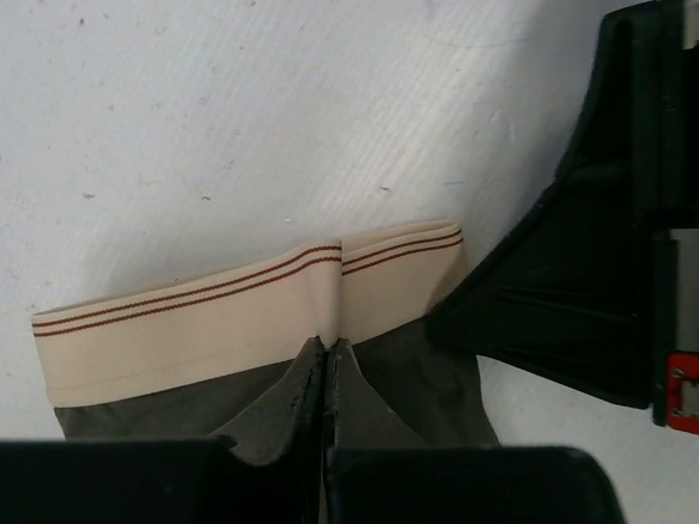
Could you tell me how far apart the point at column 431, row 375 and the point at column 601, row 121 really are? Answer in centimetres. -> 11.1 centimeters
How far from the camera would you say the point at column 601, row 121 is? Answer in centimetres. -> 11.8 centimeters
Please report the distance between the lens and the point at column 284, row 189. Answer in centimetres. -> 19.4 centimeters
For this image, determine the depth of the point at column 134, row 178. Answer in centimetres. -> 20.1 centimeters
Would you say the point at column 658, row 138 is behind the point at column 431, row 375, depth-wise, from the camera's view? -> no
